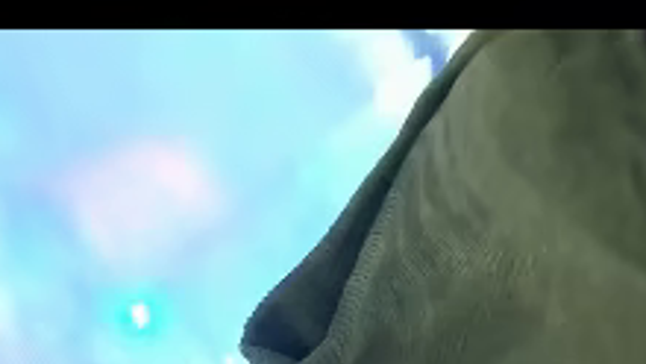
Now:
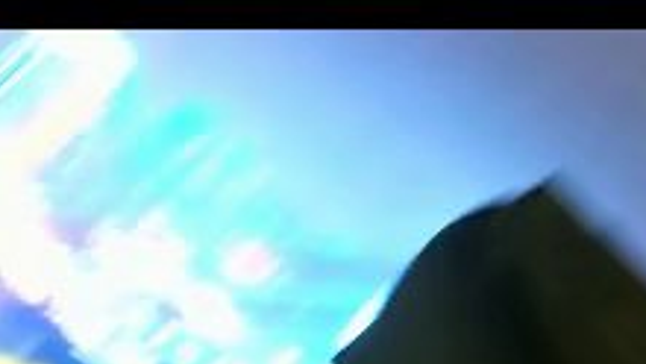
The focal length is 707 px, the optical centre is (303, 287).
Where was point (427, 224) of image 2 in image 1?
out of view
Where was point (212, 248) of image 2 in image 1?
out of view
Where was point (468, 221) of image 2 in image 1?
out of view
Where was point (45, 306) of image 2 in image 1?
out of view
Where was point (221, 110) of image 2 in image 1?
out of view
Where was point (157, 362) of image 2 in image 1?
out of view
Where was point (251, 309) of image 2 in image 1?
out of view
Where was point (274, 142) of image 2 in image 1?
out of view
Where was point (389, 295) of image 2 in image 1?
out of view
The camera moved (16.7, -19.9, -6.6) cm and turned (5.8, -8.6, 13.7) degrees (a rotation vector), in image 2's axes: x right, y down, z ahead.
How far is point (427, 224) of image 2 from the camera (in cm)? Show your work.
Same point in image 1: out of view, so can't triangulate
Estimated depth ≈ 37.8 cm
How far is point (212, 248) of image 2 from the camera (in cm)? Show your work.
Same point in image 1: out of view, so can't triangulate
Estimated depth ≈ 35.9 cm
